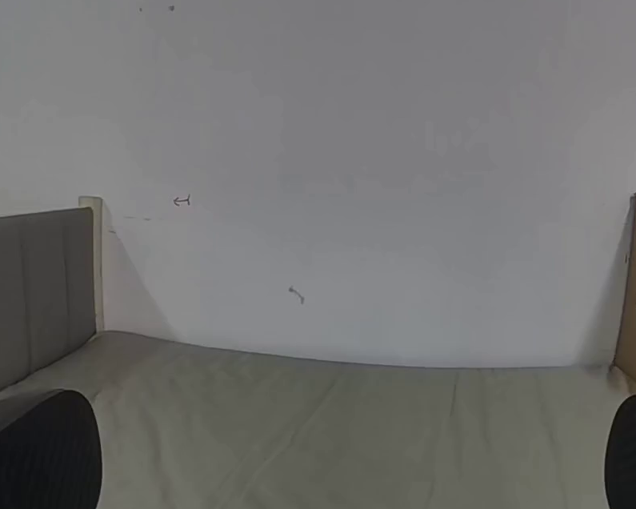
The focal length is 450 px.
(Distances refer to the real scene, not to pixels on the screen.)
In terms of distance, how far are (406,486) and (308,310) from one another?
1.985 feet

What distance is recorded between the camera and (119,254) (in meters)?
1.251

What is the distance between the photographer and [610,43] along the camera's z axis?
0.987 metres

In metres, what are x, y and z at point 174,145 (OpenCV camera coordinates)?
(-0.397, -0.287, 1.180)

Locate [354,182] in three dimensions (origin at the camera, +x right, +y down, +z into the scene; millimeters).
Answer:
(91, -183, 1141)

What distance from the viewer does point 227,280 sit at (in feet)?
4.014

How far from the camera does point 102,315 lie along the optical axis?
1.275m

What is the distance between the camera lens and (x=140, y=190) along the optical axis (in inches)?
47.71

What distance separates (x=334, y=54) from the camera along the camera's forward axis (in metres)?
1.090

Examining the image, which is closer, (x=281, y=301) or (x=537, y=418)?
(x=537, y=418)

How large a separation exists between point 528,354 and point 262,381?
2.346 feet

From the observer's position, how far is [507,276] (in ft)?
3.733

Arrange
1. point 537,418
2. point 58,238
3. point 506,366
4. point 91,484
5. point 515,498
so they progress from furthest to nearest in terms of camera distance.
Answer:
point 506,366 → point 58,238 → point 537,418 → point 515,498 → point 91,484

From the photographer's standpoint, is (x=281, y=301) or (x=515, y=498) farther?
(x=281, y=301)

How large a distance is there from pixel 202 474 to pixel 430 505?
0.353 meters

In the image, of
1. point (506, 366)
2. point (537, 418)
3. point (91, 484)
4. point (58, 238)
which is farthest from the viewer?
point (506, 366)

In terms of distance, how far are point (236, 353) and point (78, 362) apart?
410 mm

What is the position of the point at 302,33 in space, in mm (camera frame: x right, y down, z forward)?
(-47, -573, 1089)

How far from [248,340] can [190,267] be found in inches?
9.96

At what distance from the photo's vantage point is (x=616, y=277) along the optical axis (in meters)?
1.103

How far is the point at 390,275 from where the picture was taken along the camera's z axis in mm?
1171

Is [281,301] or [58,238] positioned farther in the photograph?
[281,301]

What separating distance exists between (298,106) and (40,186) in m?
0.851
